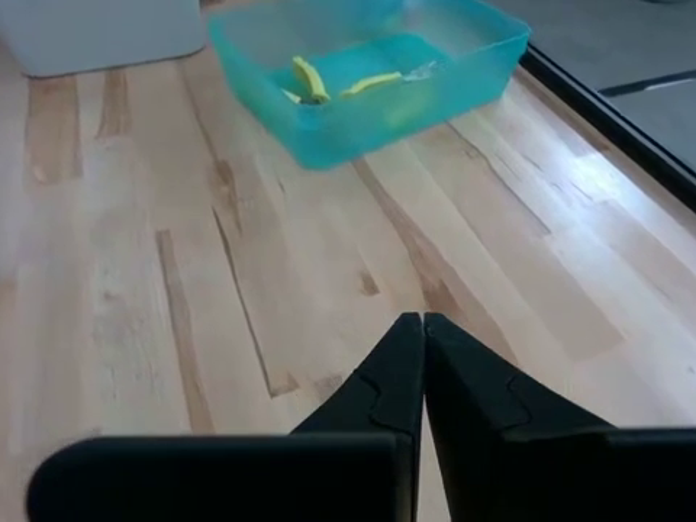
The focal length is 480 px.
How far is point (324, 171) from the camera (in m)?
0.39
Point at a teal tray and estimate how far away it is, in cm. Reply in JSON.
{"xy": [358, 123], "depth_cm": 38.7}
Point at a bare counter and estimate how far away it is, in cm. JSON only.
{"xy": [142, 319], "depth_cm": 29.4}
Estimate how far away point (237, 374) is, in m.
0.27
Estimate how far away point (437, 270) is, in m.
0.33
